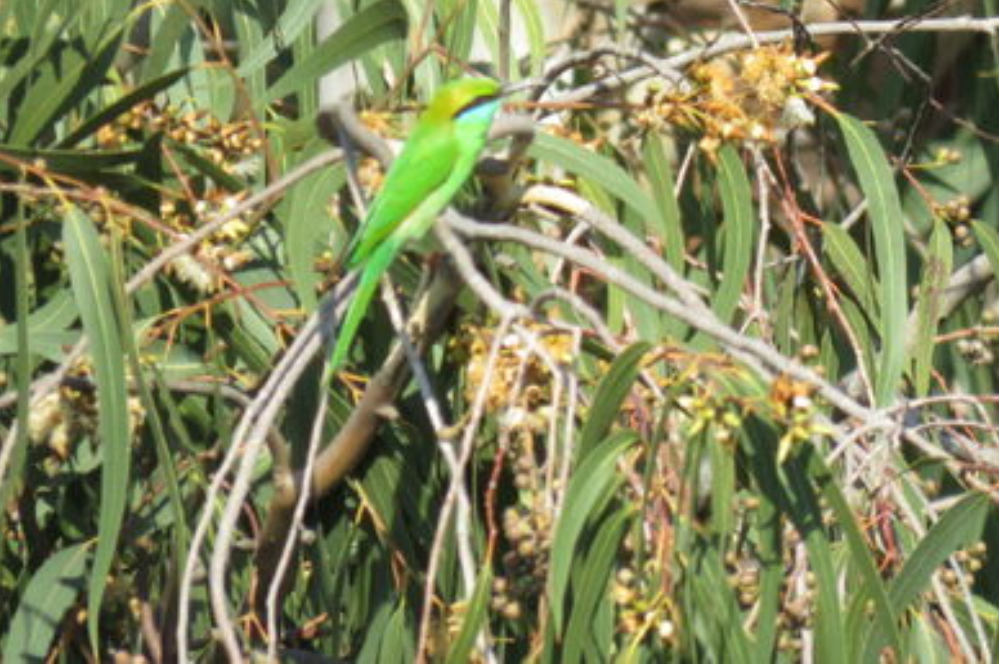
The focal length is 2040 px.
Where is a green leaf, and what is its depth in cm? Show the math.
Pixel: (884, 248)
Edge pixels: (863, 124), (892, 402)
Apparent size = sqrt((892 - 863)^2 + (402 - 124)^2) = 280 px
Actual size ≈ 14.5 cm
Depth = focal length * actual size / apparent size = 2040 * 14.5 / 280 = 105.6 cm
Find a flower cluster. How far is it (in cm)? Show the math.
Pixel: (742, 96)
Edge pixels: (639, 122), (832, 86)
Apparent size = sqrt((832 - 639)^2 + (122 - 86)^2) = 196 px
Actual size ≈ 10.0 cm
Depth = focal length * actual size / apparent size = 2040 * 10.0 / 196 = 104.1 cm
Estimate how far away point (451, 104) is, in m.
1.020
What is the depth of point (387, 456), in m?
1.052
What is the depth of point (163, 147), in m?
1.123
